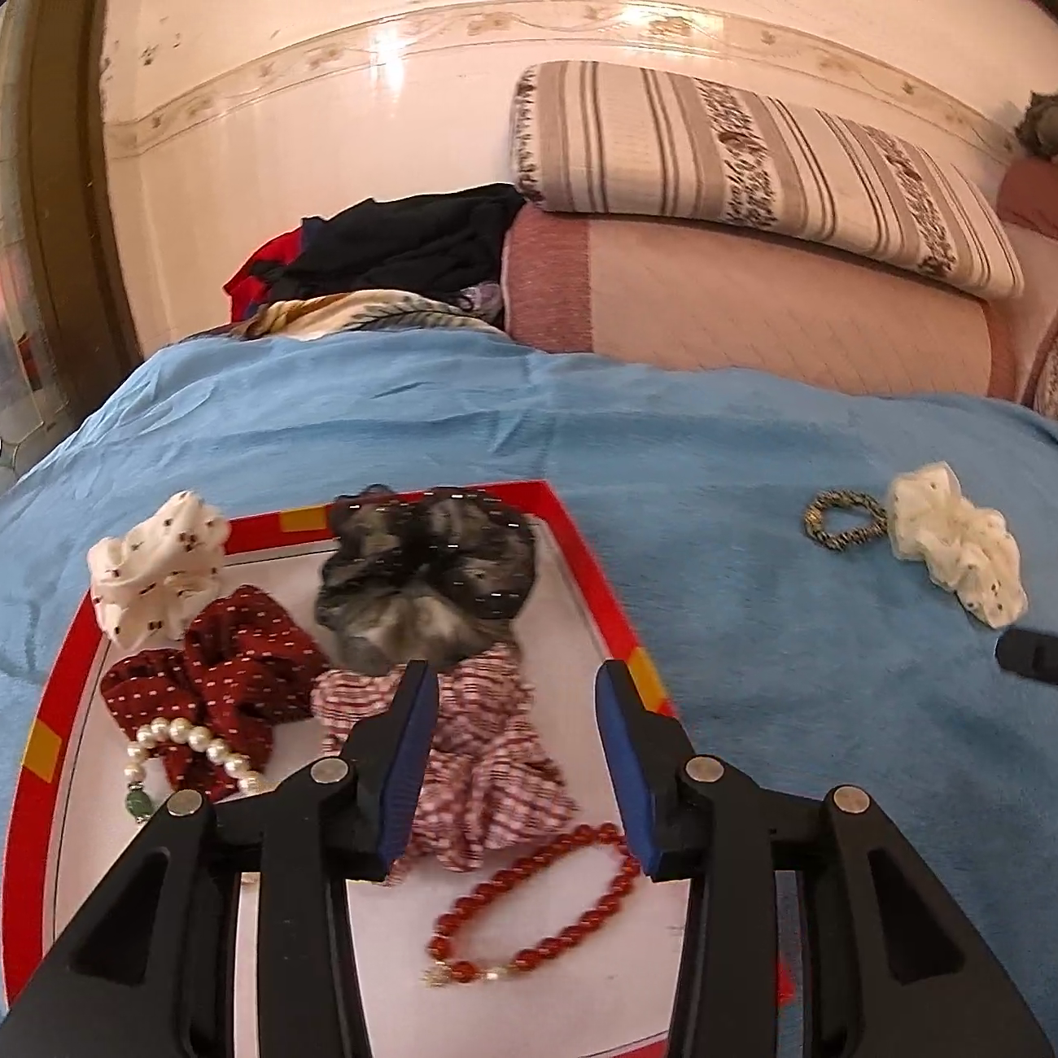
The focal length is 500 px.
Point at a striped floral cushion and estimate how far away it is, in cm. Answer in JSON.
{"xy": [605, 137], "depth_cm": 41.6}
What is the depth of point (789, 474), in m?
0.331
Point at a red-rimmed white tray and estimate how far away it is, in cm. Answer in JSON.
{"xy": [289, 541], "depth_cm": 25.6}
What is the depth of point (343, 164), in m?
0.661
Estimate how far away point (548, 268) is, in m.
0.534
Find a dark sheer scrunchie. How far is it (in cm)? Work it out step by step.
Position in the image: (430, 578)
Edge pixels: (322, 577), (531, 584)
Size in the image = sqrt((531 - 322)^2 + (584 - 577)^2) = 209 px
Actual size: about 8.6 cm
Depth = focal length * actual size / size in the image = 500 * 8.6 / 209 = 20.6 cm
